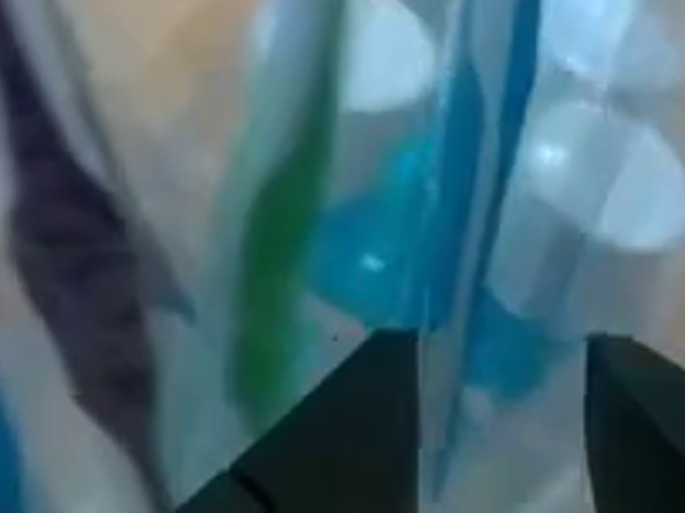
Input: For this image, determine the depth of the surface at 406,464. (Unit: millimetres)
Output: 88 mm.
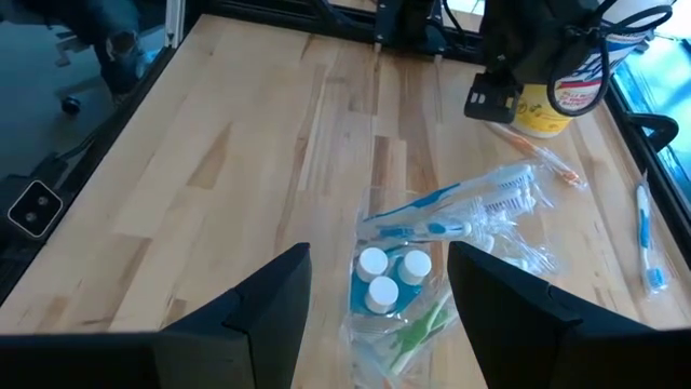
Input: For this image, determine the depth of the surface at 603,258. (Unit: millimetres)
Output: 420 mm.
